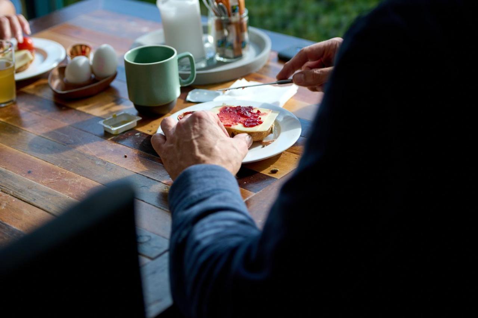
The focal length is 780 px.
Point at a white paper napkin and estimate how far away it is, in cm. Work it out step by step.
Pixel: (260, 93)
Edge pixels: (214, 98), (295, 93)
Size in the image = √((295 − 214)² + (98 − 93)²) = 81 px
Real size ≈ 14.1 cm
Distance from the camera = focal length × real size / size in the image = 780 × 14.1 / 81 = 135.8 cm
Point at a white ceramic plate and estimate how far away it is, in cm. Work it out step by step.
Pixel: (281, 129)
Edge pixels: (173, 113), (298, 138)
Size in the image = √((298 − 173)² + (138 − 113)²) = 127 px
Real size ≈ 19.6 cm
Distance from the camera = focal length × real size / size in the image = 780 × 19.6 / 127 = 120.4 cm
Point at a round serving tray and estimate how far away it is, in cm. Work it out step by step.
Pixel: (222, 68)
Edge pixels: (131, 47), (267, 60)
Size in the image = √((267 − 131)² + (60 − 47)²) = 137 px
Real size ≈ 25.6 cm
Distance from the camera = focal length × real size / size in the image = 780 × 25.6 / 137 = 145.8 cm
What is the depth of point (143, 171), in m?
1.141
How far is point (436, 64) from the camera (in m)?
0.781
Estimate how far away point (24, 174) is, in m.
1.138
